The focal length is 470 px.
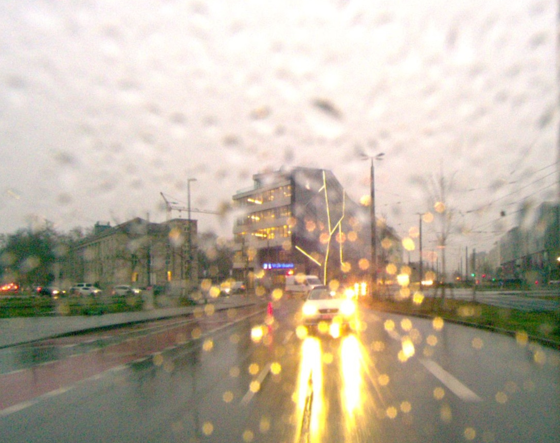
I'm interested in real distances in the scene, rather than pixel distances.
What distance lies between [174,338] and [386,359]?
8200 mm

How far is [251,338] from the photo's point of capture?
14.3 meters

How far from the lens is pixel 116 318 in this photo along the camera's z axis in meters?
22.4

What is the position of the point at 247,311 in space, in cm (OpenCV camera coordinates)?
(-174, 530, 2706)

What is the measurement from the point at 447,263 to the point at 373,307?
21.8 ft

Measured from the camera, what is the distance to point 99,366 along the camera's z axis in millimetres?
10282

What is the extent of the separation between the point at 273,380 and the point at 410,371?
2.48 m

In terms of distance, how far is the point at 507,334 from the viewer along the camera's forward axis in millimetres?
11366

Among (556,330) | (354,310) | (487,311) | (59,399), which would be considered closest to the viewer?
(59,399)

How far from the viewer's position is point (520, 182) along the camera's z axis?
26.5 m

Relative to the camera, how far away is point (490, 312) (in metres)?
20.6

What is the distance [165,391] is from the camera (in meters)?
7.50

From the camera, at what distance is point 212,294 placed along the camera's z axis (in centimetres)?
3566

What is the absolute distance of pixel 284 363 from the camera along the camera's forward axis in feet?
31.4

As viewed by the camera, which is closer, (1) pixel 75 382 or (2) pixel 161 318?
(1) pixel 75 382

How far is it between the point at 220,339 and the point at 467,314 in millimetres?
11174

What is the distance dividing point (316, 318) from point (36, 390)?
28.3ft

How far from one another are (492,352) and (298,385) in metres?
4.84

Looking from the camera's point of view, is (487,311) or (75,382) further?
(487,311)

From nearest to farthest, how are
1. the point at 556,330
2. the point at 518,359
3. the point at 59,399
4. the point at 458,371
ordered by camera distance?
the point at 59,399, the point at 458,371, the point at 518,359, the point at 556,330

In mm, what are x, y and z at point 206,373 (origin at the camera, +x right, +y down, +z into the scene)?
(-1368, 2951, 8918)

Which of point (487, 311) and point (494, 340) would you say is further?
point (487, 311)

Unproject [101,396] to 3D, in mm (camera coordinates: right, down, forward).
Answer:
(-2779, 2785, 7389)
